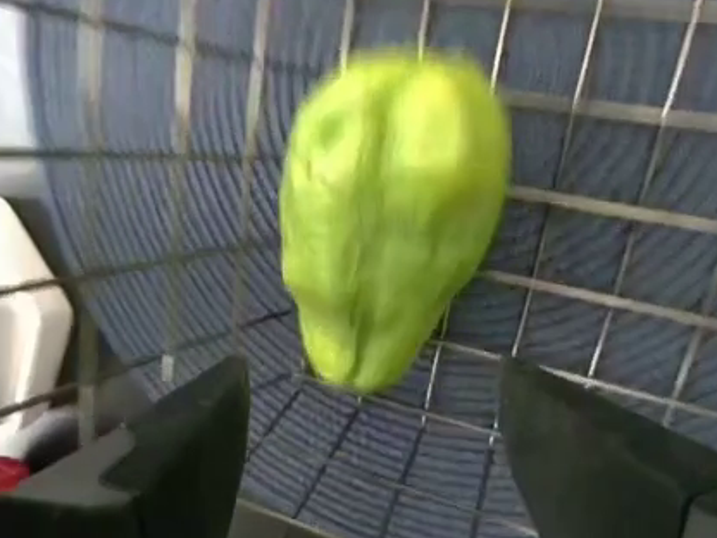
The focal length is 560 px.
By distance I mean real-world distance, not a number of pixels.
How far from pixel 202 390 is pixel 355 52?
0.145 m

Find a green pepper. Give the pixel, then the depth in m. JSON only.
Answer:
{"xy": [392, 218], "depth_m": 0.138}

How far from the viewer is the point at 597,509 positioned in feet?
0.245

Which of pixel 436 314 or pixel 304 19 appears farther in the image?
pixel 304 19

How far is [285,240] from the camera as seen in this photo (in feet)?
0.519

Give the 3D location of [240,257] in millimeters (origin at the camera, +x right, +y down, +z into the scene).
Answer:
(-48, -4, 224)

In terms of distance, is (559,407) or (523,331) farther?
(523,331)

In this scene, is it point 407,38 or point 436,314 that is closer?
point 436,314

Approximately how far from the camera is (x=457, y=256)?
14.7 centimetres

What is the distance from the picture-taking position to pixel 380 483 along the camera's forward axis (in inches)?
8.79

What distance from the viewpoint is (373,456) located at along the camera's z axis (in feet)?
0.728

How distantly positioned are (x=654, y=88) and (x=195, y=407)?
6.36 inches

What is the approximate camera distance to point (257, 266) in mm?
222

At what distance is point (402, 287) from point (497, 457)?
0.320ft

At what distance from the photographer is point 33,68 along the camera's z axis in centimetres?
23.8

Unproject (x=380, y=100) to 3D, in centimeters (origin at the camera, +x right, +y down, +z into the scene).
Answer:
(0.5, -4.2, 14.1)

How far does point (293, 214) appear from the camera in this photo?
152 mm

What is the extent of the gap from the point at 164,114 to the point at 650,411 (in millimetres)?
209
